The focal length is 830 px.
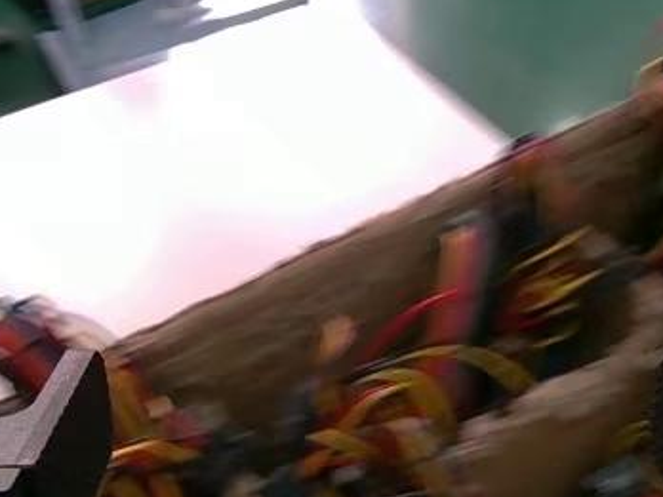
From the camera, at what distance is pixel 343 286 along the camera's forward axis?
0.346 m

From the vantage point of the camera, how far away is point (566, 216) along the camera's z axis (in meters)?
0.357

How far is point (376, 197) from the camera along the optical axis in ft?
2.696

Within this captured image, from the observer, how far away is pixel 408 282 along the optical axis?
359 mm

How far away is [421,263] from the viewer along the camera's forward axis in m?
0.359

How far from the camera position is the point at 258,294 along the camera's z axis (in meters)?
0.330

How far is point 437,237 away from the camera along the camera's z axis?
1.168 ft

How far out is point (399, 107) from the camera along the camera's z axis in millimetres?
927

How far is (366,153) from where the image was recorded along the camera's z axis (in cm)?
87.3
